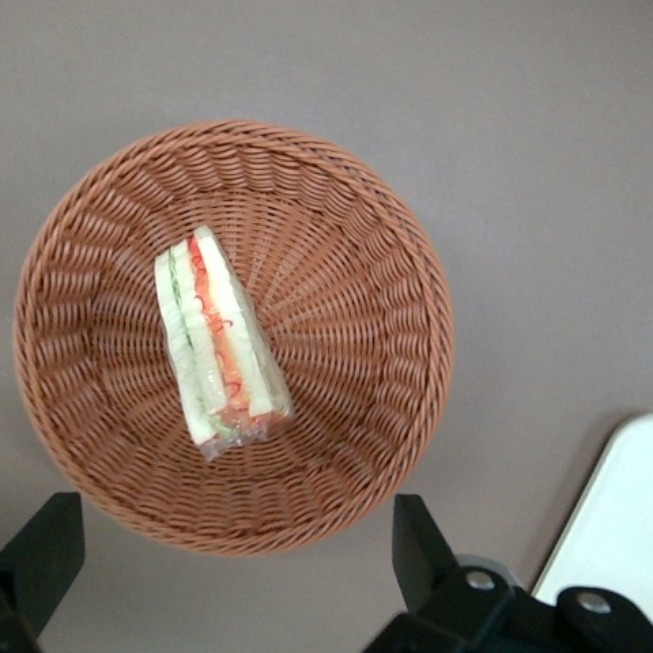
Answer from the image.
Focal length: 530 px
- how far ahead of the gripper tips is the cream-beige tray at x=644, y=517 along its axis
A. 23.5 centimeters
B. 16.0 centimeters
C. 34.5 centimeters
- A. 23.5 centimeters
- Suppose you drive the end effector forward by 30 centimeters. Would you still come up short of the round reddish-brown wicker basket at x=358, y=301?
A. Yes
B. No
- B. No
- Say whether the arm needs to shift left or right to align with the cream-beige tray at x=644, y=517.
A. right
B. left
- A. right
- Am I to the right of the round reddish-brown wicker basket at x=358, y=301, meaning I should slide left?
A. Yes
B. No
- B. No
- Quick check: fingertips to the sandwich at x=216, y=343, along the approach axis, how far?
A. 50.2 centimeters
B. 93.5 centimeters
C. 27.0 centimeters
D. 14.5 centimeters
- D. 14.5 centimeters
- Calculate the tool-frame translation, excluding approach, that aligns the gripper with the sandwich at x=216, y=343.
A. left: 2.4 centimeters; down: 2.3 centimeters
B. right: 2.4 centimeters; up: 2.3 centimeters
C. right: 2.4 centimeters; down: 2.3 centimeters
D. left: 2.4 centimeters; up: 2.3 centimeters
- D. left: 2.4 centimeters; up: 2.3 centimeters
